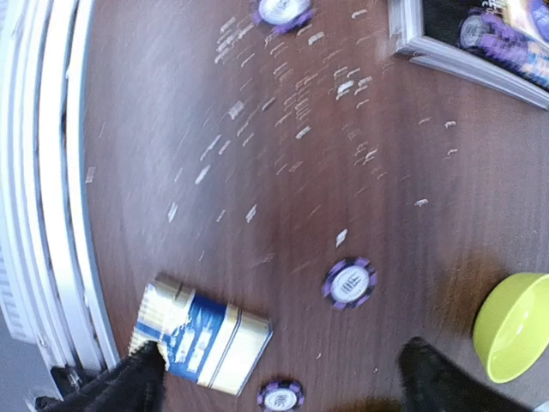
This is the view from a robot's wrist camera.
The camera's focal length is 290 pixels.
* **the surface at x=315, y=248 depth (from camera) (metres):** 0.20
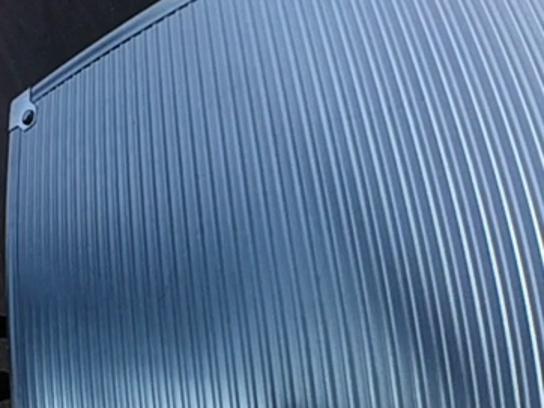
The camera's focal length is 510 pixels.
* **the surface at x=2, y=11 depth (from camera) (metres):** 0.36
